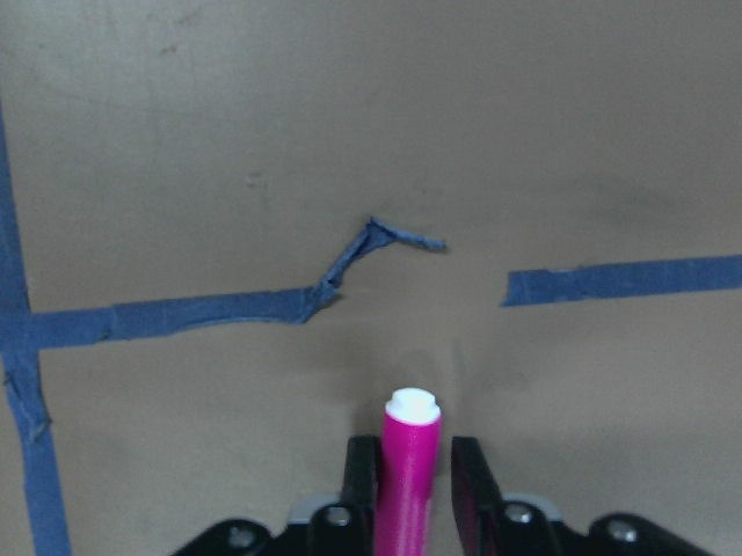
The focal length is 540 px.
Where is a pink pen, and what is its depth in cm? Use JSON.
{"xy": [410, 434], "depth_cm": 14.1}
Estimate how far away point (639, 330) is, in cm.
15.9
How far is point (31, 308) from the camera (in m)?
0.14
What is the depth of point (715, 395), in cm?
16.3
